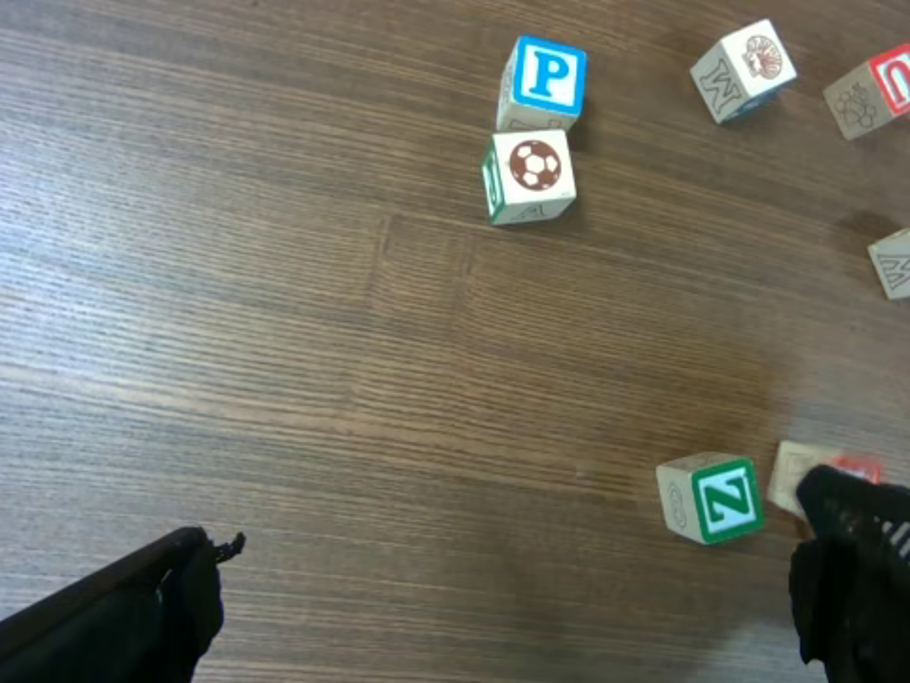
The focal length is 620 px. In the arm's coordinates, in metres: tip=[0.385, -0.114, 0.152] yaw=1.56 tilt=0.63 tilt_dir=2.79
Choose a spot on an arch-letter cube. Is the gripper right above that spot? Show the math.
Arch-letter cube: pixel (543, 86)
Where the gripper would land: (419, 474)
Gap right in the picture: about 0.043 m
Gap up in the picture: about 0.158 m
Picture right, in the arm's axes = (cos(yaw), sin(yaw)) = (cos(1.56), sin(1.56)) = (0.011, 1.000)
Picture up, in the arm's axes = (-sin(yaw), cos(yaw)) = (-1.000, 0.011)
Move = gap right * picture right + gap up * picture up = 0.043 * (0.011, 1.000) + 0.158 * (-1.000, 0.011) = (-0.158, 0.045) m
New position = tip + move = (0.385, -0.114) + (-0.158, 0.045) = (0.227, -0.069) m
Length of the move = sqrt((-0.158)^2 + 0.045^2) = 0.164 m
Lined up (within 0.02 m)? 0.164 >= 0.02, so no
